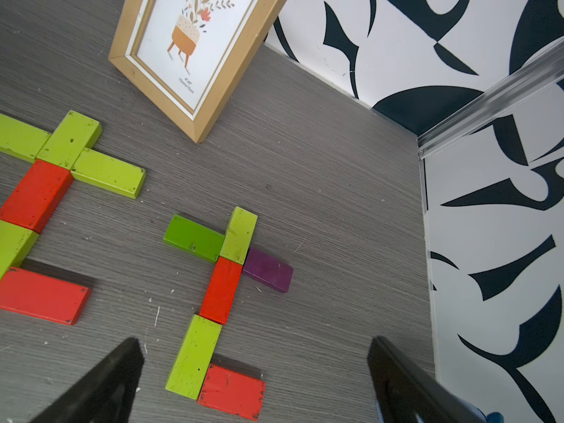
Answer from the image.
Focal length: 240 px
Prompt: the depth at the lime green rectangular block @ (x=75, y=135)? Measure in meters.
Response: 0.240

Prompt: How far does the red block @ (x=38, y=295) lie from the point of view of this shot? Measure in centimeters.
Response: 19.3

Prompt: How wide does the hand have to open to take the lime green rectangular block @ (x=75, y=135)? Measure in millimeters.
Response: 32

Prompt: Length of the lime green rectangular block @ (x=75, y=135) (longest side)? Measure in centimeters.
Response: 5.7

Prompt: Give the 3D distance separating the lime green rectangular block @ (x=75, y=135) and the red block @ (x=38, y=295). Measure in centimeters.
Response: 14.4

